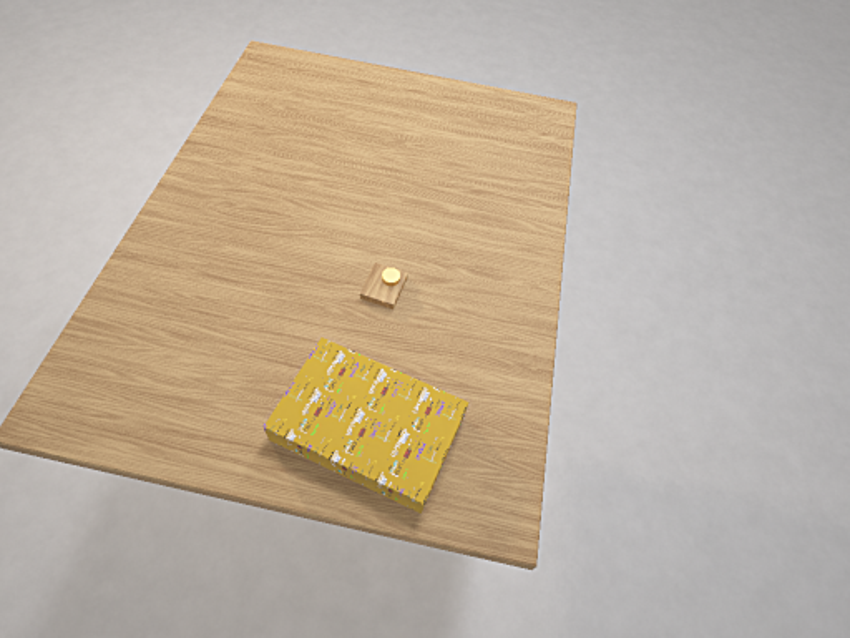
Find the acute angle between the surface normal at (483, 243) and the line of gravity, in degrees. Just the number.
0
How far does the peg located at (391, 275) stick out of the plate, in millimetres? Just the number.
11
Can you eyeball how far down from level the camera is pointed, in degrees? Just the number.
58
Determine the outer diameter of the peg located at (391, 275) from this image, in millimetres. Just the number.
28
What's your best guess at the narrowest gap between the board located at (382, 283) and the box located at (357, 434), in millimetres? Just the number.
108
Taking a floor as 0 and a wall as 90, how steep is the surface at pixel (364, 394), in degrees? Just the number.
0
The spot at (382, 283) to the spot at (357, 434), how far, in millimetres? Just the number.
262
